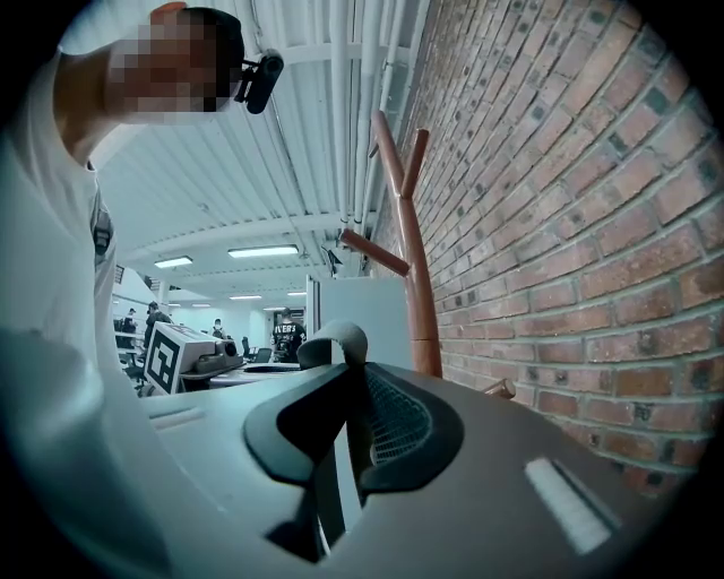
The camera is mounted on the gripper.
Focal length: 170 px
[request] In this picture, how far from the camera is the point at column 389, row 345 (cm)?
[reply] The point at column 389, row 345 sits about 73.7 centimeters away.
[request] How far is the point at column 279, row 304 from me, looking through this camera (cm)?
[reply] I'd say 418.9 centimeters.
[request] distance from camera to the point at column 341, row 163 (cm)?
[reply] About 117.7 centimeters.
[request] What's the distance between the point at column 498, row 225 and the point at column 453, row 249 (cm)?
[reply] Best guess: 23.1 centimeters.
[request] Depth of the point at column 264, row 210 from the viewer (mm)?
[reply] Its depth is about 2128 millimeters.
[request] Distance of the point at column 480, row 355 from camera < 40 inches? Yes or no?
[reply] Yes.
